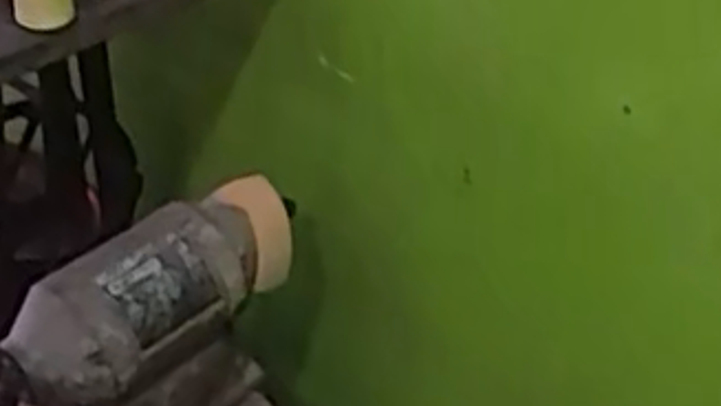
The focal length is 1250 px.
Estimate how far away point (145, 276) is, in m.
1.144
